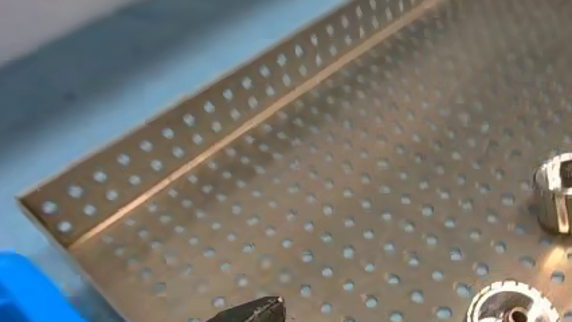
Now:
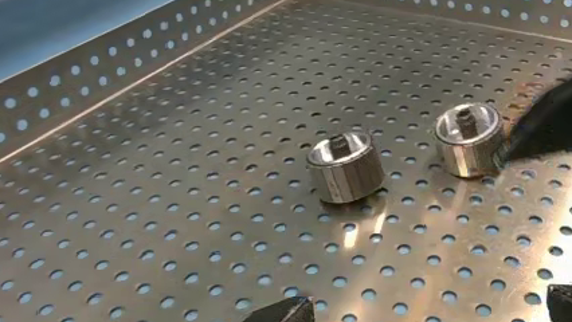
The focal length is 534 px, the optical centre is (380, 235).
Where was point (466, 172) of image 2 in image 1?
out of view
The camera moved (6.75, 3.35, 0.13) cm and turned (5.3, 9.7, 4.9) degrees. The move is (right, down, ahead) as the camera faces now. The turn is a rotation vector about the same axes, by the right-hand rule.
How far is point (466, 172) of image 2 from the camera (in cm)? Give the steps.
Same point in image 1: out of view, so can't triangulate
Depth ≈ 28.9 cm
